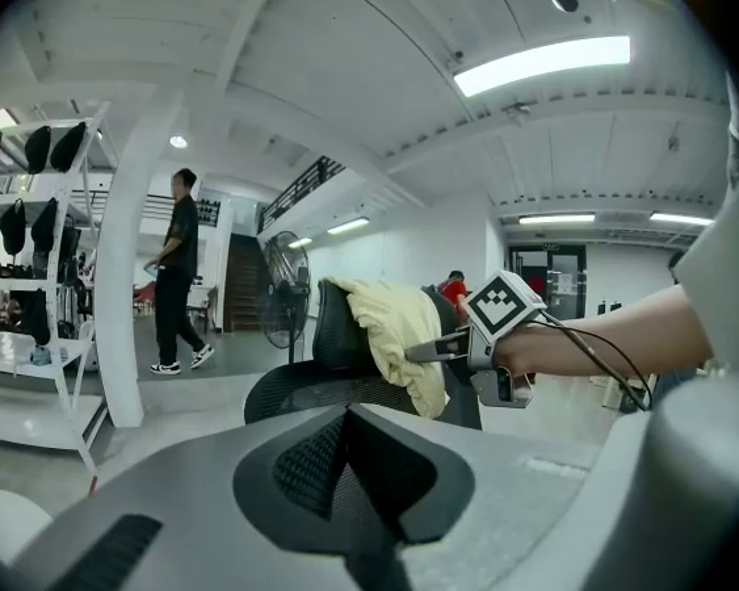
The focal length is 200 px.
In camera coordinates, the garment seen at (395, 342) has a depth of 30.1 centimetres.
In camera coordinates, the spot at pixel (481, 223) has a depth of 272.8 centimetres.
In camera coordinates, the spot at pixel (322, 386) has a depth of 26.2 centimetres.
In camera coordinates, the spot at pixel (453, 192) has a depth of 298.5 centimetres.
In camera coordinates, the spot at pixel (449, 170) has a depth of 243.9 centimetres.
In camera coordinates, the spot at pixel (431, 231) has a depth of 326.1 centimetres.
